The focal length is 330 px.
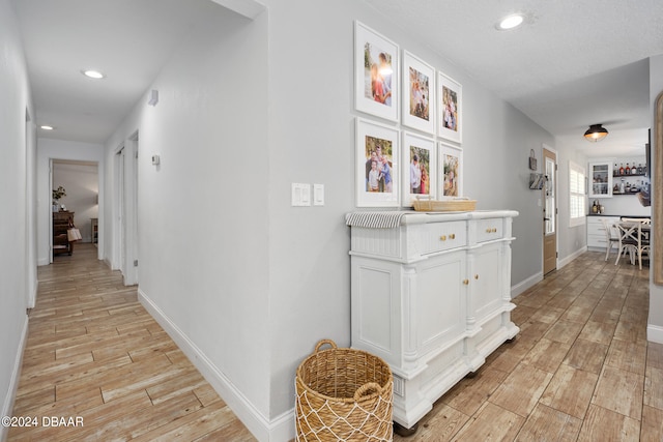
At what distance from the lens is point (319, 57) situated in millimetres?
1701

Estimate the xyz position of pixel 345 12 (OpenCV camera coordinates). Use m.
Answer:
(0.08, -1.18, 1.84)

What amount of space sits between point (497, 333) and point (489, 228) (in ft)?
2.69

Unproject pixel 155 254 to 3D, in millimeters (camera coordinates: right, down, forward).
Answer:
(-1674, 316, 3100)

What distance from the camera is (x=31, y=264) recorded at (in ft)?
11.9

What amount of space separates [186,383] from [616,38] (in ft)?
12.6

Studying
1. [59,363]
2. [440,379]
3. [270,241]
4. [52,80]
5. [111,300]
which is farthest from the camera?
[111,300]

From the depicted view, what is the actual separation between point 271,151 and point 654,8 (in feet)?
8.30

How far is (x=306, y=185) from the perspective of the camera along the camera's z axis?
1.64 metres

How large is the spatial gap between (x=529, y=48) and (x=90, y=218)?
10.9m

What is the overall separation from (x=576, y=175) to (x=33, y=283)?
9.34m

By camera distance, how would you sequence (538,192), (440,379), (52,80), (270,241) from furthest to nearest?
1. (538,192)
2. (52,80)
3. (440,379)
4. (270,241)

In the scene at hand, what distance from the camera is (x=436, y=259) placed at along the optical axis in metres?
1.82

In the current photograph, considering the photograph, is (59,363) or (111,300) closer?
(59,363)

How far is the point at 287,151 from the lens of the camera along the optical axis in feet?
5.16

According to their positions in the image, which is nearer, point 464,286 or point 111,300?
point 464,286

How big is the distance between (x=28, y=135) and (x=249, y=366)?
12.0 ft

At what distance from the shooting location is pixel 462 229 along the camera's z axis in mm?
2047

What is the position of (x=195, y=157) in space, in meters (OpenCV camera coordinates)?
(-0.94, -0.44, 2.25)

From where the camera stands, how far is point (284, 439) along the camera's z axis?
1559mm

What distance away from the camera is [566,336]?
9.02 ft

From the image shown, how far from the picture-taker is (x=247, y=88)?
65.6 inches

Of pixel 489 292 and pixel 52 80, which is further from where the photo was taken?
pixel 52 80
